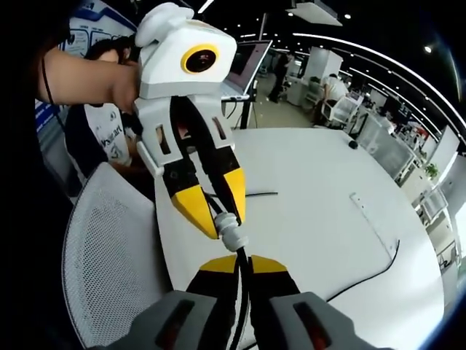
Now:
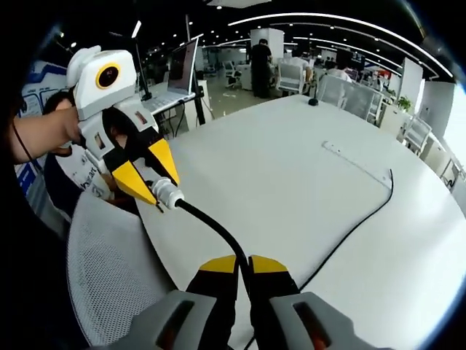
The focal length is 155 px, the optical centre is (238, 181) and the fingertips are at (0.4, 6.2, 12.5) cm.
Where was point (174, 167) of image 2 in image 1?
[244, 203]
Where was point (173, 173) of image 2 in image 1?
[241, 211]
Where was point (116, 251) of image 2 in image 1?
[122, 239]
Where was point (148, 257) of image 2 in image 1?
[151, 252]
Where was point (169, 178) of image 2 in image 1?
[235, 215]
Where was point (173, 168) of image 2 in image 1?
[243, 205]
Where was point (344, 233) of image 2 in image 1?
[342, 288]
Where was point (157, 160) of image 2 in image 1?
[230, 192]
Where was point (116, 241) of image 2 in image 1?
[124, 227]
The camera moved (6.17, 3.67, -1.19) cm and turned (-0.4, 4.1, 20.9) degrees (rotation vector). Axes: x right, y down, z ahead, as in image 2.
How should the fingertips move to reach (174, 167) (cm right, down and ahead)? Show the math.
Same point in image 1: (244, 203)
Lens distortion: small
Without the rotation = (244, 203) rotated by (0.4, -4.1, -20.9) degrees = (240, 200)
Disparity in x = 240 − 174 = 66 px
Pixels from centre = 240 − 238 = 2 px
Depth = (focal length × move right − pixels from centre × move ahead) ÷ disparity = (155 × 6.17 − 2 × (-1.19)) ÷ 66 = (956.35 − (-2.38)) ÷ 66 = 958.73 ÷ 66 = 14.5 cm
Right of the camera ≈ -6.4 cm
Down from the camera ≈ -1.4 cm
From the fingertips = (right, down, depth) − fingertips = (-6.4, -1.4, 14.5) − (0.4, 6.2, 12.5) = (-6.8, -7.6, 2.0) cm
Between the fingers? no
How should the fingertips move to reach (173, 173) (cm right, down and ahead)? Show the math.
Same point in image 1: (241, 211)
Lens distortion: small
Without the rotation = (241, 211) rotated by (0.4, -4.1, -20.9) degrees = (240, 209)
Disparity in x = 240 − 173 = 67 px
Pixels from centre = 240 − 238 = 2 px
Depth = (focal length × move right − pixels from centre × move ahead) ÷ disparity = (155 × 6.17 − 2 × (-1.19)) ÷ 67 = (956.35 − (-2.38)) ÷ 67 = 958.73 ÷ 67 = 14.3 cm
Right of the camera ≈ -6.4 cm
Down from the camera ≈ -0.7 cm
From the fingertips = (right, down, depth) − fingertips = (-6.4, -0.7, 14.3) − (0.4, 6.2, 12.5) = (-6.8, -6.9, 1.8) cm
Between the fingers? no
